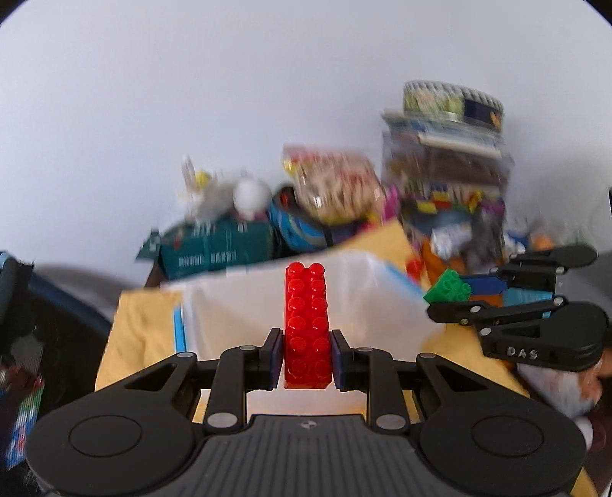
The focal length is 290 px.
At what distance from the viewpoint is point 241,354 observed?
0.097 metres

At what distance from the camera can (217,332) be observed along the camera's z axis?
0.351 meters

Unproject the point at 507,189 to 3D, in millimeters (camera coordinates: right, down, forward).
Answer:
(511, -210, 567)

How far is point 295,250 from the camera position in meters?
0.653

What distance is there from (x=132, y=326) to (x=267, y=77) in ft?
2.014

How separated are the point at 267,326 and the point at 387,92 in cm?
67.7

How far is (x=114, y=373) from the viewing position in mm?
318

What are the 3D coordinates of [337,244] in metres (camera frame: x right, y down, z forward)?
(0.072, -0.061, 0.626)

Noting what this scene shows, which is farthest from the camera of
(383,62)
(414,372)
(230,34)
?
(383,62)

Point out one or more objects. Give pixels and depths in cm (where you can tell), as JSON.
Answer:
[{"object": "clear plastic bin", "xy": [356, 291]}, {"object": "long red brick", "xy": [307, 325], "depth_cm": 13.6}]

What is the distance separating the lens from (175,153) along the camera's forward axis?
612 mm

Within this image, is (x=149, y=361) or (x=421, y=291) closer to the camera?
(x=421, y=291)

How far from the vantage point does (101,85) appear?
1.482 ft

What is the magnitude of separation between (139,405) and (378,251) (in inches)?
20.59

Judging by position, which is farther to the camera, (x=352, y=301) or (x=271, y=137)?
(x=271, y=137)

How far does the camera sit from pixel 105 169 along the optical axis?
0.572 m

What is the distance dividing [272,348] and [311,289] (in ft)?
0.156

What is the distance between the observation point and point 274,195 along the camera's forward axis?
26.04 inches
